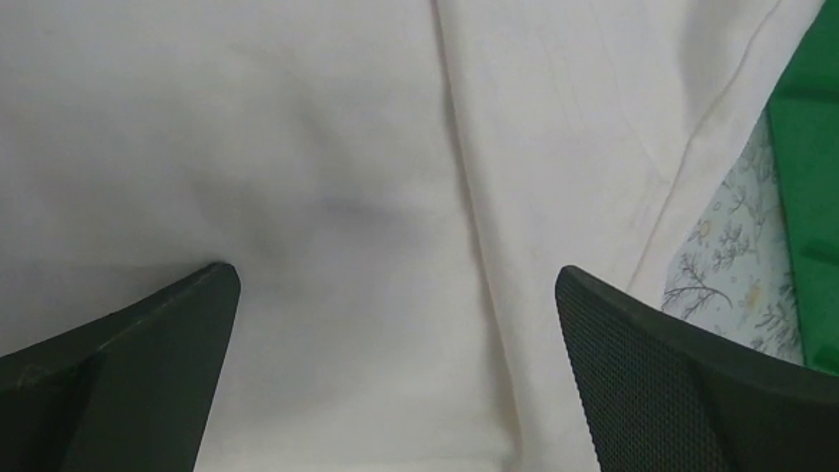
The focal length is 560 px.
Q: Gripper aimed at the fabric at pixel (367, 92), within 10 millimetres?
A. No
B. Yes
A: A
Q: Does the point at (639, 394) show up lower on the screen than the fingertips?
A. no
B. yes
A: B
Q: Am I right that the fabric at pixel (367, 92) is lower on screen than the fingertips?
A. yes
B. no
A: B
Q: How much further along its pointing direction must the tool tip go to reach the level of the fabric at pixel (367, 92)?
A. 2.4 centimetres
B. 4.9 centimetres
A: B
